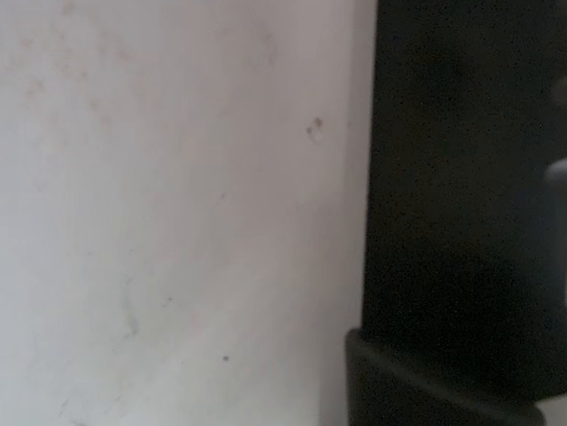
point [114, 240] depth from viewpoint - 0.106 m
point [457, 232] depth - 0.076 m
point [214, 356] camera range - 0.103 m
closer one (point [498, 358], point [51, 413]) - Point [498, 358]
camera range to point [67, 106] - 0.102 m
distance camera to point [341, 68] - 0.080 m
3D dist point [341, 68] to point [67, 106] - 0.052 m
